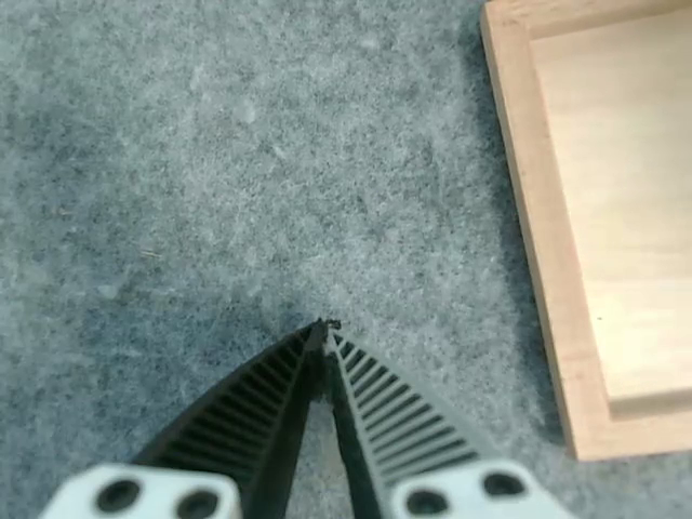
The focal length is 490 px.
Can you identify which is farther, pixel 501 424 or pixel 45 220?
pixel 45 220

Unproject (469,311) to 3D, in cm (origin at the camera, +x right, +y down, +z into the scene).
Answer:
(3.3, 1.4, 13.1)

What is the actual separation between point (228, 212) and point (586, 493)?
12.1cm

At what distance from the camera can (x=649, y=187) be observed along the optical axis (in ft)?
0.414

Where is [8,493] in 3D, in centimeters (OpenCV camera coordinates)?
(-9.8, 6.8, 14.0)

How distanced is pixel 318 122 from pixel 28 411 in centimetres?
11.9

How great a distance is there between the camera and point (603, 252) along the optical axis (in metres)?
0.126

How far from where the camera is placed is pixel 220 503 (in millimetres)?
67

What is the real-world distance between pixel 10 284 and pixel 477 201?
5.51 inches

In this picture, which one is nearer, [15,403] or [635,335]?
[635,335]

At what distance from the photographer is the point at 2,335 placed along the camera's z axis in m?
0.146

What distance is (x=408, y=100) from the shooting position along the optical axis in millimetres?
139

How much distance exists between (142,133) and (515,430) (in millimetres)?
135

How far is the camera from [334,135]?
141 mm

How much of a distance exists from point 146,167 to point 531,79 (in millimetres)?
111

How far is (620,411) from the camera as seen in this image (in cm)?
11.8

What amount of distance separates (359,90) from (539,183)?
0.056 m

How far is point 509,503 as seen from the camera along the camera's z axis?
6.6 cm

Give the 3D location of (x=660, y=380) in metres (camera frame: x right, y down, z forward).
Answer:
(0.078, 0.030, 0.121)

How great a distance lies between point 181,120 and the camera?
0.147 metres
